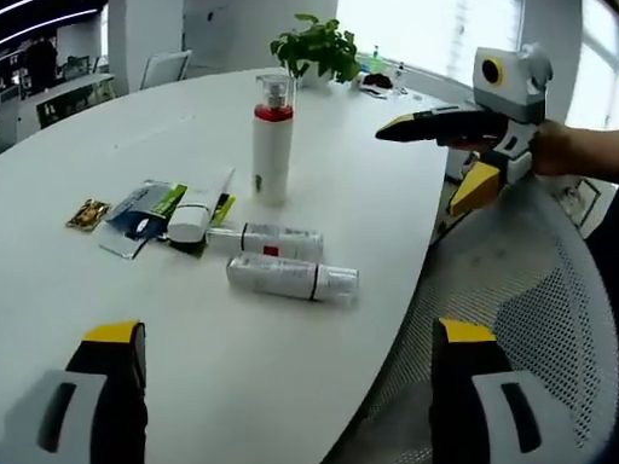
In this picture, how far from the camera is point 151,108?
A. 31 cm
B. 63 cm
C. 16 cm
B
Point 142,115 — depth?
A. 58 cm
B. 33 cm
A
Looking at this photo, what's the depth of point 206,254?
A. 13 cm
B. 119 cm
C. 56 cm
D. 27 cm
D
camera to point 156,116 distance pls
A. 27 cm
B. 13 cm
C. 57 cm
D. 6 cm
C
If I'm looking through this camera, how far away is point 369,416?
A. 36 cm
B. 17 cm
B
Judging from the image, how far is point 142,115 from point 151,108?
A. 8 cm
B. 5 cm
A
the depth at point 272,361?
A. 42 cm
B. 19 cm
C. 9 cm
B
